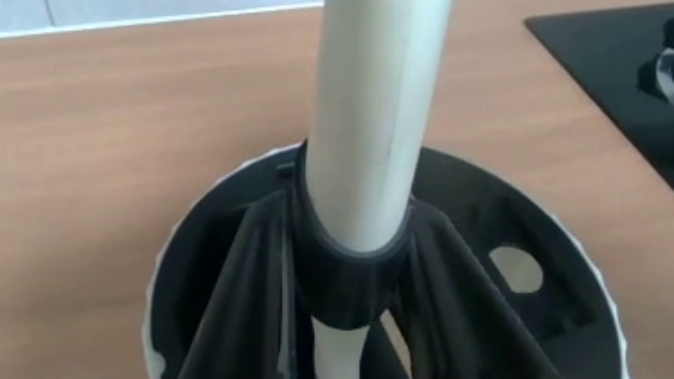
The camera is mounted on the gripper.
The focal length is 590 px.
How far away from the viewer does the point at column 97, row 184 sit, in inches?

around 16.6 inches

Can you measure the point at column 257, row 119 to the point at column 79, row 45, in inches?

around 7.6 inches

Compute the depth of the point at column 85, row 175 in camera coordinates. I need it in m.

around 0.428 meters

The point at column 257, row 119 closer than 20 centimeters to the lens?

no

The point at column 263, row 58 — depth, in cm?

around 56.0 centimeters

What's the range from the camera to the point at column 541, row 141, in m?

around 0.515 meters

